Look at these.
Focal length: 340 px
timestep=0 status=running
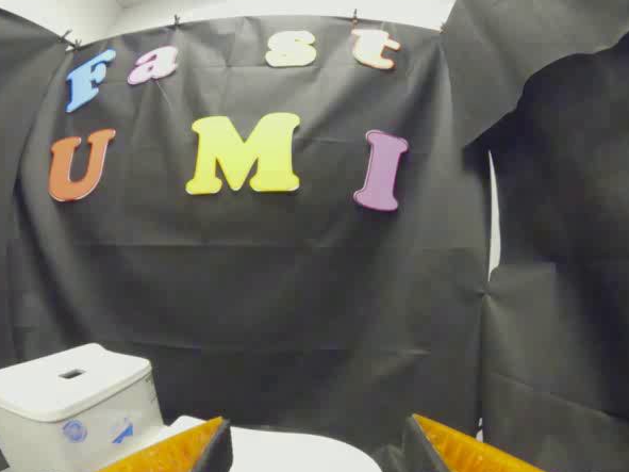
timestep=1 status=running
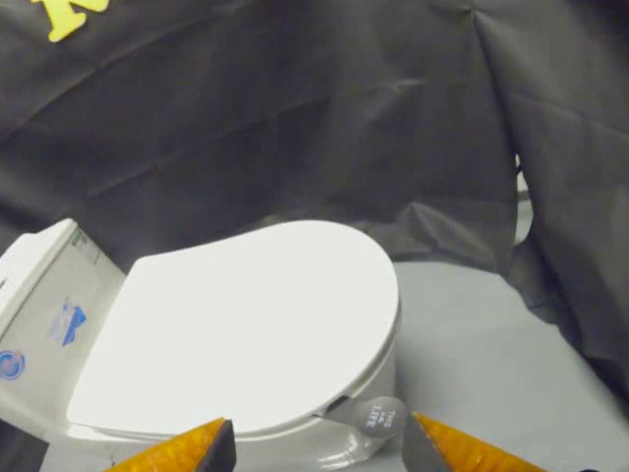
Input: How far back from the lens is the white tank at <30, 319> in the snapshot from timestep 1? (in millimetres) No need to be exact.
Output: 361 millimetres
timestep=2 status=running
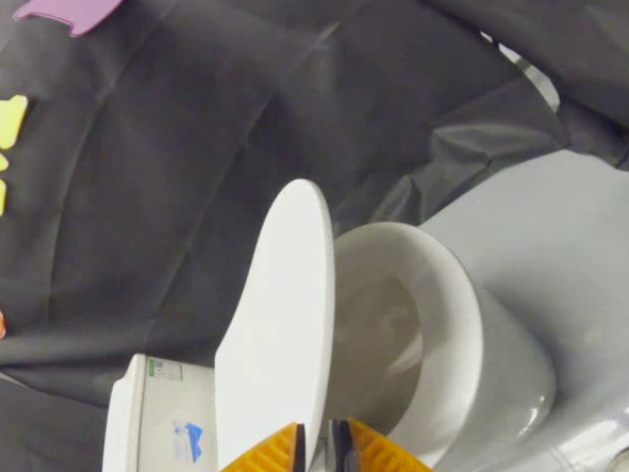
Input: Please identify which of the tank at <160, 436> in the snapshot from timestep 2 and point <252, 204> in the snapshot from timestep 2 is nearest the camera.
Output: The tank at <160, 436> in the snapshot from timestep 2
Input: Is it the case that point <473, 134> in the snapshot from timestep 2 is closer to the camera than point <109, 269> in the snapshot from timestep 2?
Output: Yes
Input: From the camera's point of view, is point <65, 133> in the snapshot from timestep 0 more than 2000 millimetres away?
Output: No
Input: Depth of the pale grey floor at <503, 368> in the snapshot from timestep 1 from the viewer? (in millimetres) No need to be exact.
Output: 604 millimetres
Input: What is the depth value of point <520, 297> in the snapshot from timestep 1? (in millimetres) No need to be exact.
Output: 766 millimetres
